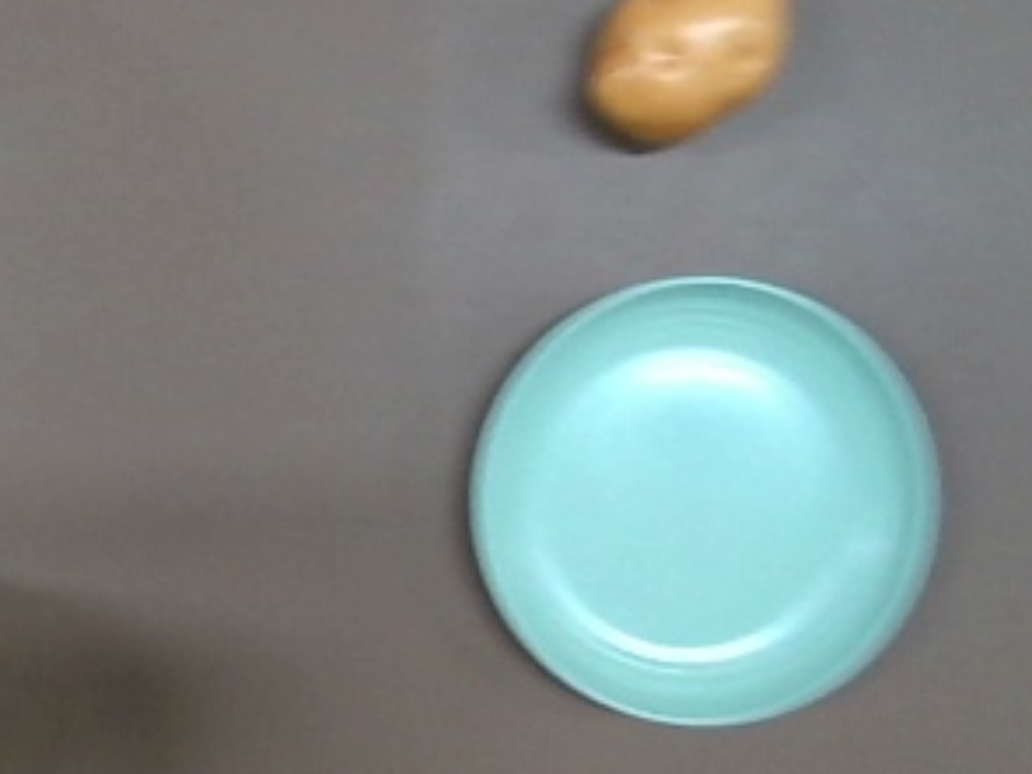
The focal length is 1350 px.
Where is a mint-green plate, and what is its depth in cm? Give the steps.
Location: (708, 460)
Edges: (474, 500), (939, 500)
Apparent span = 939 - 474 = 465 px
Physical span ≈ 20.4 cm
Distance = focal length · physical span / apparent span = 1350 · 20.4 / 465 = 59.2 cm
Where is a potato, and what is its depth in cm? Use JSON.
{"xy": [690, 43], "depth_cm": 54.9}
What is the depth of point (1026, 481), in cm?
60.7
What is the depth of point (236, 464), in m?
0.623
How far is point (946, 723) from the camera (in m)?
0.616
